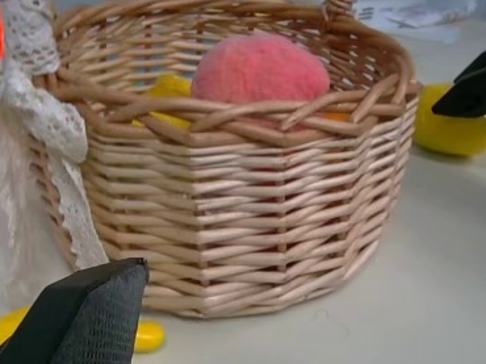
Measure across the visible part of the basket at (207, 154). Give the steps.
Real size ≈ 15.2 cm
Edge pixels: (80, 169), (411, 131)
Apparent size = √((411 - 80)² + (169 - 131)²) = 333 px
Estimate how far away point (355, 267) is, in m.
0.263
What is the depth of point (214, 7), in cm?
33.5
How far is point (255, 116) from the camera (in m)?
0.193
